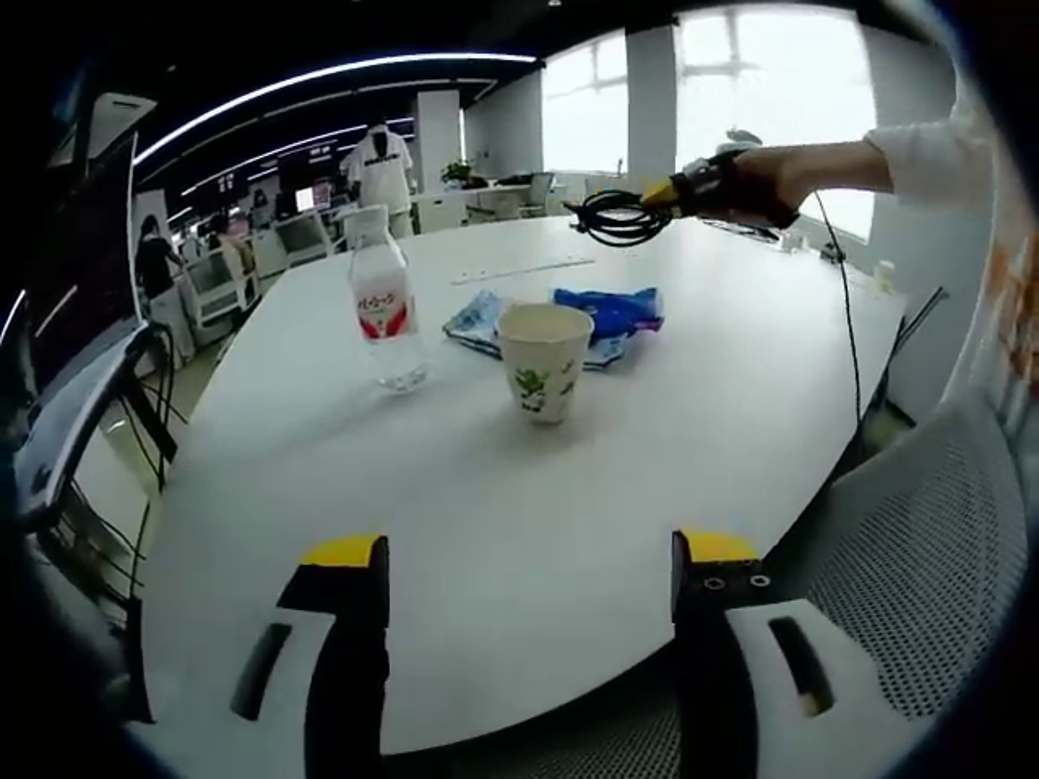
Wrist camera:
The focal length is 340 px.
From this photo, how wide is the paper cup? Roughly 5.9 centimeters.
